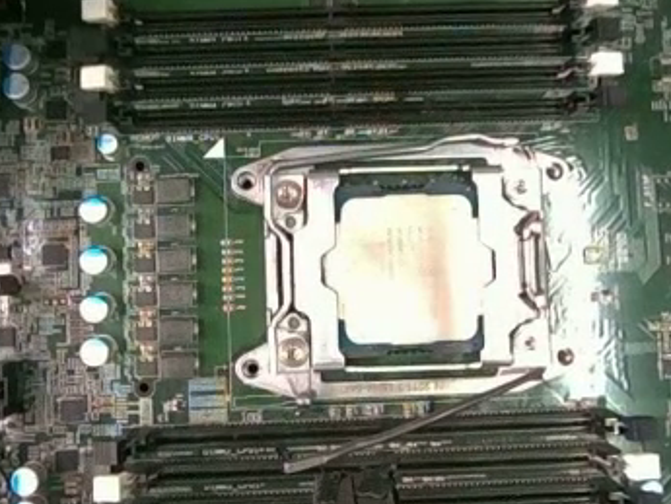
The socket near column 405, row 267 sits twenty-three centimetres from the camera.
The camera's distance to the point at column 487, row 382 comes out to twenty-three centimetres.
Along the camera's viewing axis, the point at column 240, row 201 is twenty-three centimetres out.
In camera coordinates, the point at column 63, row 152 has a depth of twenty-three centimetres.
From the lens, the point at column 6, row 359 is about twenty-three centimetres away.
